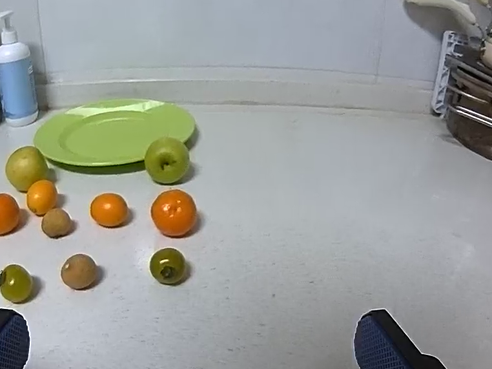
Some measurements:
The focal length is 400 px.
<question>is the large orange at (173,210) more than 0.6 inches across
[A] No
[B] Yes</question>
<answer>B</answer>
<question>The large orange at (173,210) remains still. In the picture, must the green plate at (112,132) travel down or up to get to it?
[A] up
[B] down</question>
<answer>B</answer>
<question>depth check: moving the large orange at (173,210) to the green plate at (112,132), does it go closer to the camera or farther from it?
[A] closer
[B] farther</question>
<answer>B</answer>
<question>Which way must the green apple at (166,161) move to be centred horizontally in the photo, right or left?
[A] right
[B] left</question>
<answer>A</answer>
